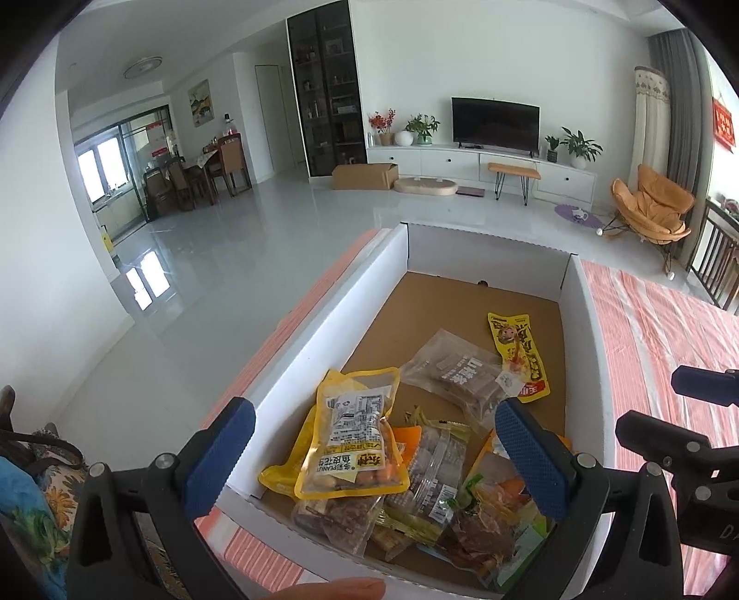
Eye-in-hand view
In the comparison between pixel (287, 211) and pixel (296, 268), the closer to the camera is pixel (296, 268).
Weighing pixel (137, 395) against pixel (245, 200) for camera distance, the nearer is pixel (137, 395).
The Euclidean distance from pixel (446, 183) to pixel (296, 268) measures 6 feet.
